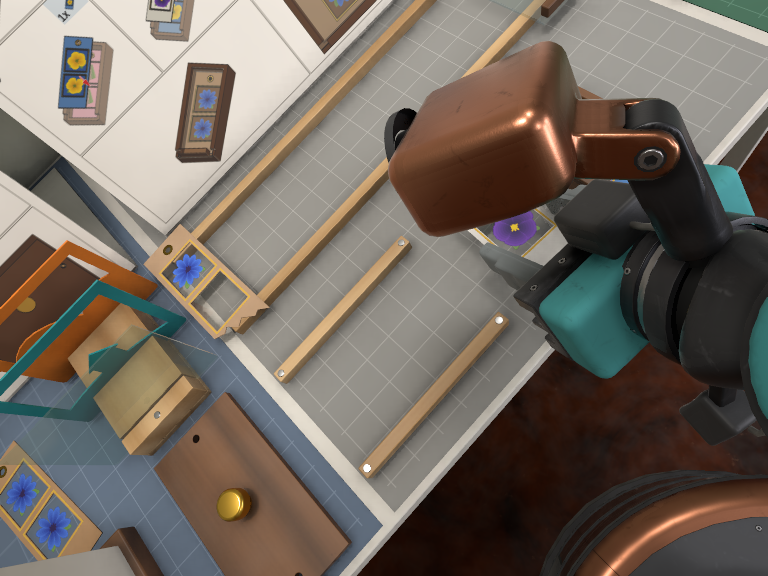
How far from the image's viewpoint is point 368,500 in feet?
1.161

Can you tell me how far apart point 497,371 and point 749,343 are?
0.200 metres

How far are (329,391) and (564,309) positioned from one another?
0.690 ft

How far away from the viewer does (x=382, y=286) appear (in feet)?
1.327

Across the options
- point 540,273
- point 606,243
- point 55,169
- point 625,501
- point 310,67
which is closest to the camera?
point 606,243

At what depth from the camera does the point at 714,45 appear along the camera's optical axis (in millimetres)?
396

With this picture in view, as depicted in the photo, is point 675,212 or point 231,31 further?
point 231,31

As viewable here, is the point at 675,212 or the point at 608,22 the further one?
the point at 608,22

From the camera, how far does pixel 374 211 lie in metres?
0.430

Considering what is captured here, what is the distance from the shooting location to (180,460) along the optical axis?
15.48 inches

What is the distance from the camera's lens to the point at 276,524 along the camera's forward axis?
357 millimetres

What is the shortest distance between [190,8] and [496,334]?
370mm

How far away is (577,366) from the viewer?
109.8cm

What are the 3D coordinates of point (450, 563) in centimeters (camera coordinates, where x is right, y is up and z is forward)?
(13.9, -57.4, 103.9)

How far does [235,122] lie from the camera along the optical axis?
471mm

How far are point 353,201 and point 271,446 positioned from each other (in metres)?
0.208

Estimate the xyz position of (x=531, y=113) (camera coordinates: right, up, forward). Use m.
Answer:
(0.046, 0.054, 0.156)

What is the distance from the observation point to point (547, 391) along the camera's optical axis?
1.098 metres

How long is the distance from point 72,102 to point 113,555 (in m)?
0.354

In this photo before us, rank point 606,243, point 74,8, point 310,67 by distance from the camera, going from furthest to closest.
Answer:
1. point 310,67
2. point 74,8
3. point 606,243

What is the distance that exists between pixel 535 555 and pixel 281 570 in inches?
32.72

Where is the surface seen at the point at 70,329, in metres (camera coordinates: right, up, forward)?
(-0.263, -0.035, 0.418)
